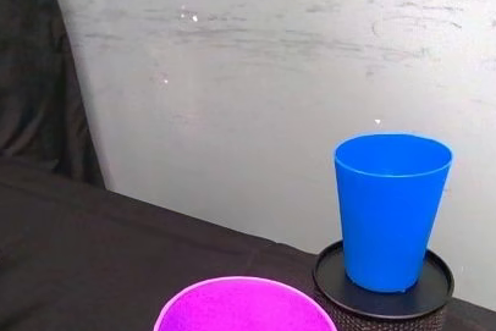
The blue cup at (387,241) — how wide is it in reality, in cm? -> Approx. 5.3 centimeters
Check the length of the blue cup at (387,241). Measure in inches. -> Approx. 3.8 inches
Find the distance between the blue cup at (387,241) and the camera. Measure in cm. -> Approx. 26.9 centimeters
